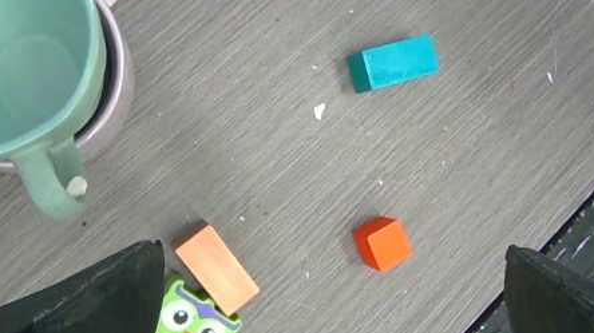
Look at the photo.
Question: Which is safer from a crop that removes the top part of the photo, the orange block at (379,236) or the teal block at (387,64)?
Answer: the orange block

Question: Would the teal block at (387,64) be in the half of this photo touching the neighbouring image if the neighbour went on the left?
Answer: no

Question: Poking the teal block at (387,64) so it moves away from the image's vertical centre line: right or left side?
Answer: left

